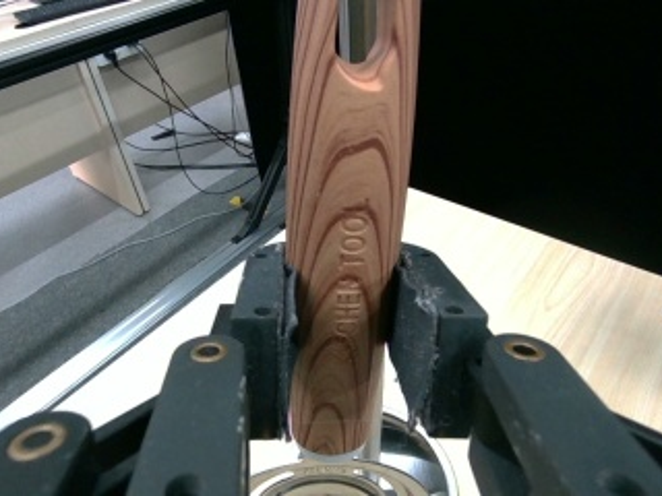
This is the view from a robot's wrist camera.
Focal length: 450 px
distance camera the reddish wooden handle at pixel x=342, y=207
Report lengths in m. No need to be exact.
approximately 0.09 metres
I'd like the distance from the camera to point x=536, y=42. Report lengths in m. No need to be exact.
approximately 0.85 metres
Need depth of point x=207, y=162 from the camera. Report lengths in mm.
approximately 2186 millimetres
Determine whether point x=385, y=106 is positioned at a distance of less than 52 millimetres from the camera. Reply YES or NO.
NO
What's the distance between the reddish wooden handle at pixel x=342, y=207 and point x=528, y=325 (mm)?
approximately 494 millimetres
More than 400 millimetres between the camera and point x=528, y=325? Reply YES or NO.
YES
